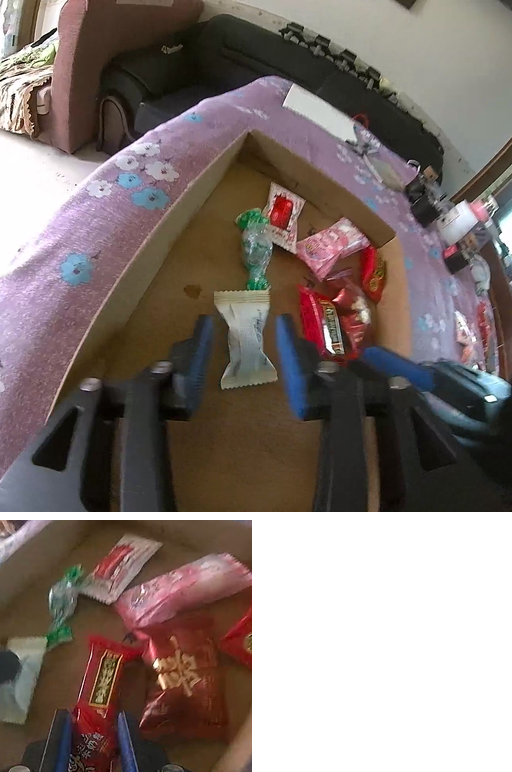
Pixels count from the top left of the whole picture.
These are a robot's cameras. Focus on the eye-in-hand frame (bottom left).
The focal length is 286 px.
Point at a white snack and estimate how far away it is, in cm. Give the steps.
Position in the image: (16, 682)
Endpoints: (2, 722), (27, 636)
Size in pixels = √((27 - 2)² + (722 - 636)²) = 90 px
Physical size ≈ 5.9 cm
Depth = focal length × physical size / size in pixels = 286 × 5.9 / 90 = 18.7 cm
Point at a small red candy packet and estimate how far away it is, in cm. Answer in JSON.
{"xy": [92, 756], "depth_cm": 11.3}
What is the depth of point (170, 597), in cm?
17.5
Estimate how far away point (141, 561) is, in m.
0.209
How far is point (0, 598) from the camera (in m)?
0.224
